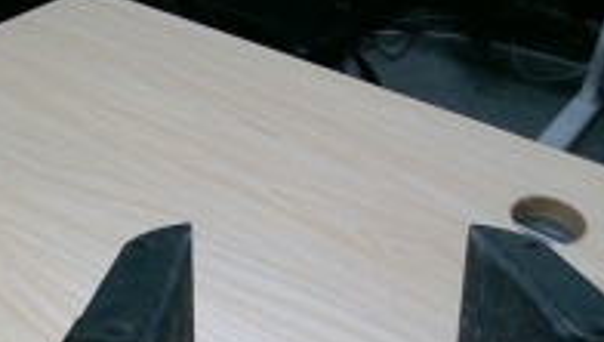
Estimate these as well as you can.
Camera distance of the surface at 494,294?
The camera's distance to the surface at 494,294 comes out to 9 centimeters.
Can you see whether the surface at 38,318 or the surface at 87,29 is farther from the camera?
Of the surface at 38,318 and the surface at 87,29, the more remote from the camera is the surface at 87,29.
What's the depth to the surface at 69,69?
From where the picture was taken, the surface at 69,69 is about 60 centimeters away.
